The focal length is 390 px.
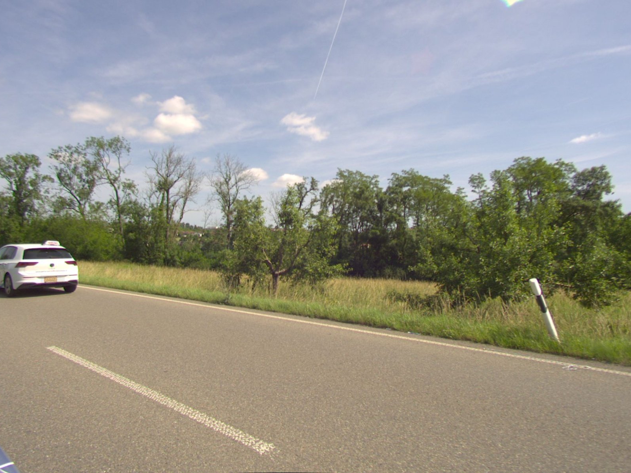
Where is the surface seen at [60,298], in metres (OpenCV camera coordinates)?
(-6.87, 1.62, 10.13)

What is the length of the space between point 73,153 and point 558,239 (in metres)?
71.7

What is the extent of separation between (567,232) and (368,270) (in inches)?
1682

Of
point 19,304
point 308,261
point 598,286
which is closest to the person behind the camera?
point 19,304

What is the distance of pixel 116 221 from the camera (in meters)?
60.9

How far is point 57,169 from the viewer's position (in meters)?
65.6

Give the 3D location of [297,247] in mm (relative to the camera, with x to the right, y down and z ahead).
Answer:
(-748, 448, 16060)

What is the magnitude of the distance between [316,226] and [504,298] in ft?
23.7

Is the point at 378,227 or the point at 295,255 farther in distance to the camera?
the point at 378,227

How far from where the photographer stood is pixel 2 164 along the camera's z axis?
73989 mm

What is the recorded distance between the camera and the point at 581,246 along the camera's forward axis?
1162 cm

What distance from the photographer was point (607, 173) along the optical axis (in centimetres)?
4656

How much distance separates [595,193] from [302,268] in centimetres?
4393

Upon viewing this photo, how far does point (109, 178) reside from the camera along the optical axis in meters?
56.7

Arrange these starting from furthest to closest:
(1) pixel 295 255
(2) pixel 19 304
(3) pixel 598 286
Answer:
(1) pixel 295 255
(3) pixel 598 286
(2) pixel 19 304

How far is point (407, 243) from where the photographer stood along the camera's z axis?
186ft

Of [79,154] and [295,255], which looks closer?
[295,255]

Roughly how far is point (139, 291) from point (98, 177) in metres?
51.7

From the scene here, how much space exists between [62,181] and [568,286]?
241 ft

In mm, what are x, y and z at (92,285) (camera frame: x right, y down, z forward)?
(-5905, 1259, 9999)

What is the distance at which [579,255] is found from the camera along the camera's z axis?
1180 cm

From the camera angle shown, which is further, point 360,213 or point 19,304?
point 360,213

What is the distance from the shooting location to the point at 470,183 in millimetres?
52823
